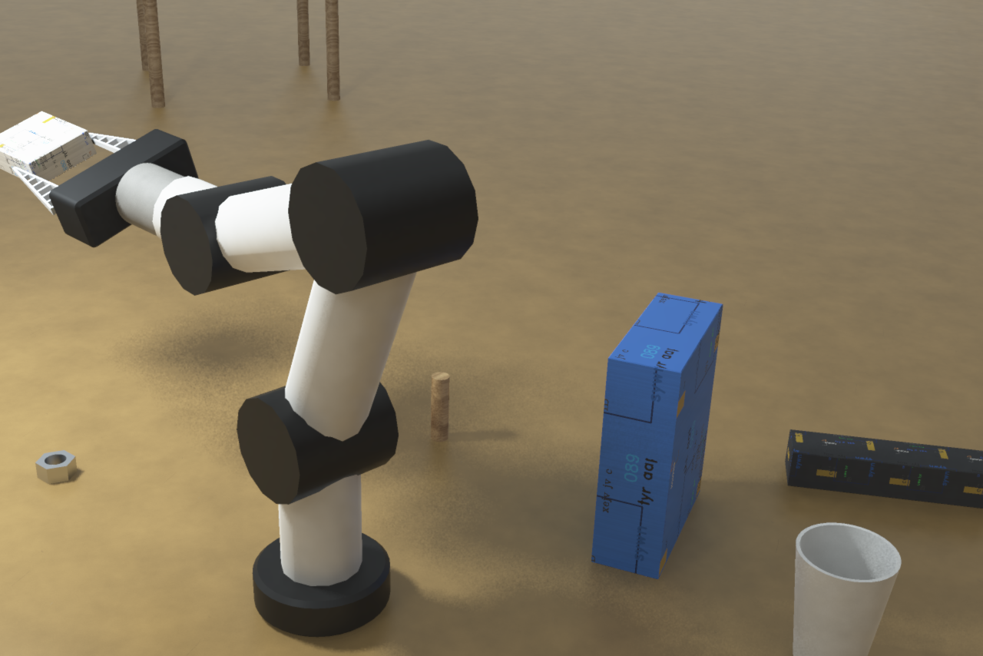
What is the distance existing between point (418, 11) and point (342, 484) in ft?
10.043

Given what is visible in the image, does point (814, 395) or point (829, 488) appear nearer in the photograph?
point (829, 488)

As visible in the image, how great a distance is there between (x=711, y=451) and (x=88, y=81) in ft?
6.539

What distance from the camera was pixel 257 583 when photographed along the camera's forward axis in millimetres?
945

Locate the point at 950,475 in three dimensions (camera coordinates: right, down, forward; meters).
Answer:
(0.447, 0.143, 1.136)

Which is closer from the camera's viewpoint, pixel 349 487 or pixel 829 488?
pixel 349 487

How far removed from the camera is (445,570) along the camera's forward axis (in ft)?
3.358

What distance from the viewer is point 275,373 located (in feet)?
4.466

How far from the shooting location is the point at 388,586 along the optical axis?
38.15 inches

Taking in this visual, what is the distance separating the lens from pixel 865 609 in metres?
0.872

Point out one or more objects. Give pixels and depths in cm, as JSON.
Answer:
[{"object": "cup", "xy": [839, 601], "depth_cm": 86.9}, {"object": "box", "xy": [44, 147], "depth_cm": 115.1}]

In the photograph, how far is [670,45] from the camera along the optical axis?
3.358m

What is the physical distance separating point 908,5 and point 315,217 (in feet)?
13.145

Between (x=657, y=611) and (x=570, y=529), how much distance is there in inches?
5.30

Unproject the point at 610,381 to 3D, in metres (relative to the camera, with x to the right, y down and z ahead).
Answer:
(0.098, 0.044, 0.966)

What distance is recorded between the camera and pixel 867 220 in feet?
6.425

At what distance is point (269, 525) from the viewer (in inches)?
42.39

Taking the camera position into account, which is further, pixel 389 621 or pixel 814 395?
pixel 814 395
